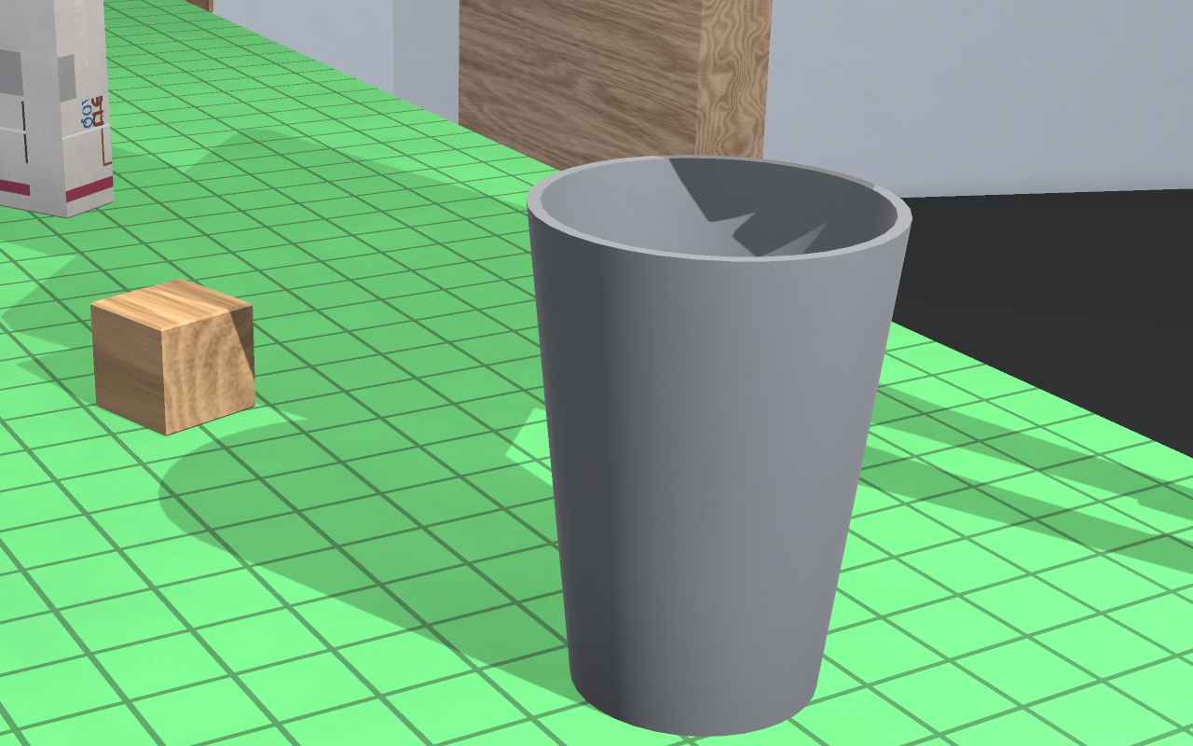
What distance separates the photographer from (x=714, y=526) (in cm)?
42.3

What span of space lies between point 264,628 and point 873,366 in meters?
0.163

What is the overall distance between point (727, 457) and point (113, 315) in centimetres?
25.1

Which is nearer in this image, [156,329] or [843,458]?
[843,458]

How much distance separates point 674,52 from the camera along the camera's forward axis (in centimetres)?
248.1

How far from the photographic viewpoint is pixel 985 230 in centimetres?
391.3

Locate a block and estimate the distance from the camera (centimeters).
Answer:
(173,355), 59.0 centimeters

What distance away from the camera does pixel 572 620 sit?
1.497 feet

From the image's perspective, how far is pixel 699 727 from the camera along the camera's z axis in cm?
44.6

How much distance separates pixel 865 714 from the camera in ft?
1.504

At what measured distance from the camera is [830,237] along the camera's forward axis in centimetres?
46.2

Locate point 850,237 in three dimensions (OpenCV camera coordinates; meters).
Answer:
(0.057, -0.030, 0.457)

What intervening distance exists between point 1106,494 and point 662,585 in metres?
0.198

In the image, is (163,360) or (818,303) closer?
(818,303)

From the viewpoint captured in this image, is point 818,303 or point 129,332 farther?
point 129,332

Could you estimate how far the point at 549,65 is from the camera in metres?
2.737

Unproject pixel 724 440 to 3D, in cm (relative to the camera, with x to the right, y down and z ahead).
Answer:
(2.6, 1.4, 41.4)

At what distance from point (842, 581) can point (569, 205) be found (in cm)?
13.2
